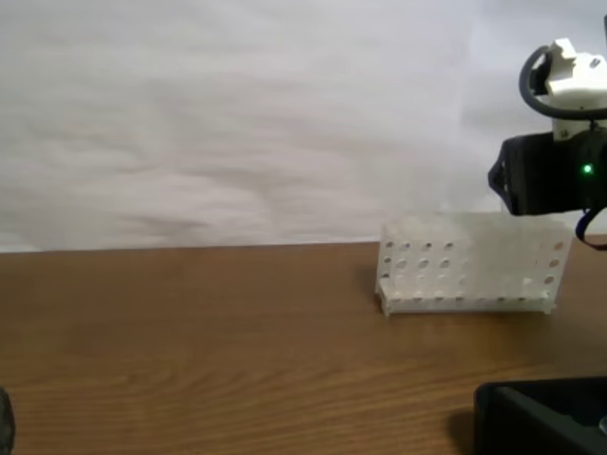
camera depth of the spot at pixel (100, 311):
498 millimeters
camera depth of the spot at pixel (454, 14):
589 millimeters
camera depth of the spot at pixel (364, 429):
372 millimeters
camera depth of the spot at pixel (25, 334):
454 millimeters
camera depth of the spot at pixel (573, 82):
372 millimeters
